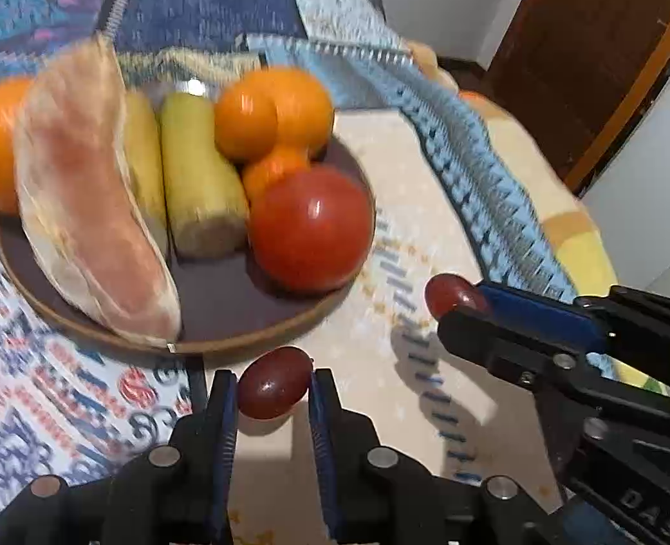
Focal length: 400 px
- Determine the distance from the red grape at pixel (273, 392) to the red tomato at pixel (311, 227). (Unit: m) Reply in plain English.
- The red grape at pixel (273, 392) and the red tomato at pixel (311, 227) sit about 0.058 m from each other.
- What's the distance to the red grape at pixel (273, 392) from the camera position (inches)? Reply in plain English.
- The red grape at pixel (273, 392) has a depth from the camera of 4.7 in.
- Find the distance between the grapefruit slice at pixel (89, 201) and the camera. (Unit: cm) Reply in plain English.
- The depth of the grapefruit slice at pixel (89, 201) is 10.8 cm.
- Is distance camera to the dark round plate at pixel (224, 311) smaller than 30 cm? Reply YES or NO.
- YES
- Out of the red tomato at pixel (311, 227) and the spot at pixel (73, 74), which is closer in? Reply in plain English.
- Of the red tomato at pixel (311, 227) and the spot at pixel (73, 74), the camera is closer to the spot at pixel (73, 74).
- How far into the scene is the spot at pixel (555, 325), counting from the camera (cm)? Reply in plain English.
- The spot at pixel (555, 325) sits 12.9 cm from the camera.
